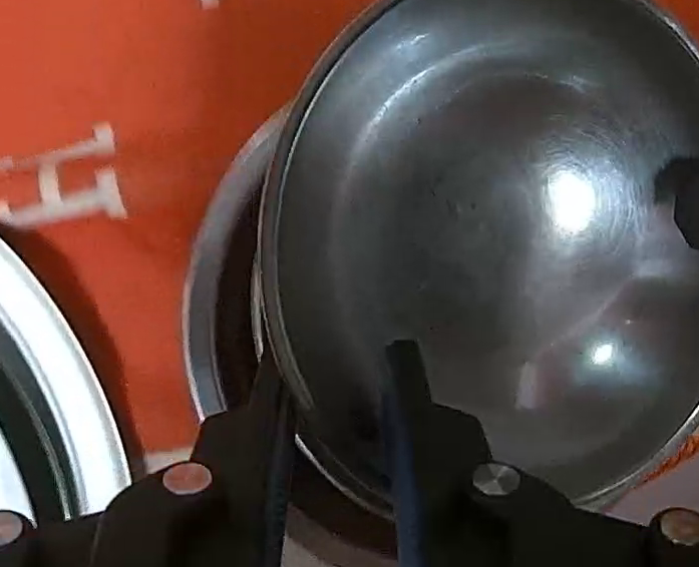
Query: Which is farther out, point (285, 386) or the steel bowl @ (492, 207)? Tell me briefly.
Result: That's the steel bowl @ (492, 207).
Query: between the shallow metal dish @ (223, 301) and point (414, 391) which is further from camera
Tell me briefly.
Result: The shallow metal dish @ (223, 301) lies farther out.
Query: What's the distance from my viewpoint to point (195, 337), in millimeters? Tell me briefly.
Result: Close to 153 mm.
